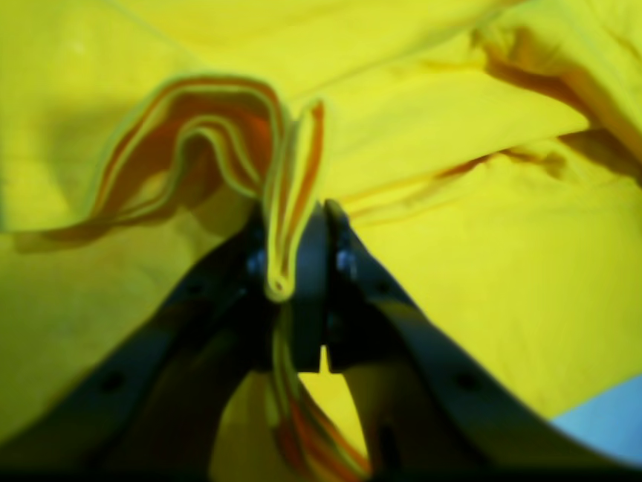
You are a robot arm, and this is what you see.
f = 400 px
Operator: What's the front-to-back distance from the point at <433, 409> to the point at <464, 259>, relative to the camera?
1. 8.5 cm 2. 12.9 cm
Robot: 2
Operator: Which one is more distant from the lens: the t-shirt at <478, 276> or the point at <88, 213>?
1. the t-shirt at <478, 276> 2. the point at <88, 213>
Robot: 1
Operator: I want to know how far the point at <510, 52> is from the camera.
1. 5.6 cm 2. 3.0 cm 3. 19.1 cm 4. 10.3 cm
Robot: 3
Operator: Which one is closer up, the point at <498, 405> or the point at <102, 284>?
1. the point at <498, 405> 2. the point at <102, 284>
Robot: 1
